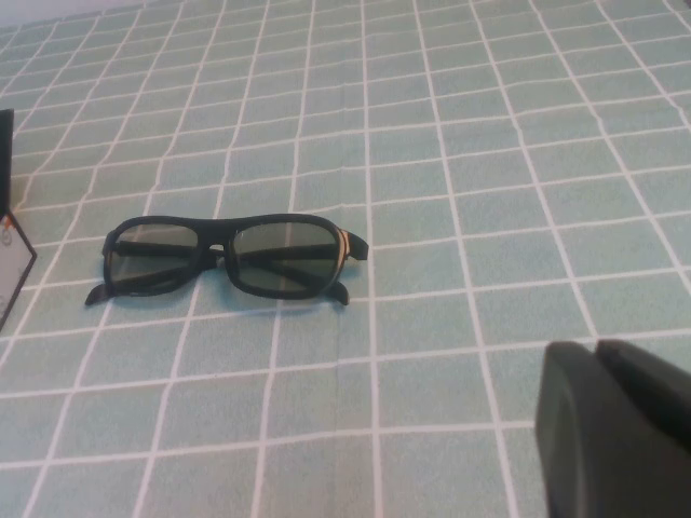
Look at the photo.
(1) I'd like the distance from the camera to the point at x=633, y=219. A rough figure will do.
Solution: 14 inches.
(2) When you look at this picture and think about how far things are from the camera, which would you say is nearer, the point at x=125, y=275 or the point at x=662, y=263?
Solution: The point at x=662, y=263.
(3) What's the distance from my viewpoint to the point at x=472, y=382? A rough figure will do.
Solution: 11 inches.
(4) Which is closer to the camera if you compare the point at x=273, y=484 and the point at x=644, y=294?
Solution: The point at x=273, y=484.
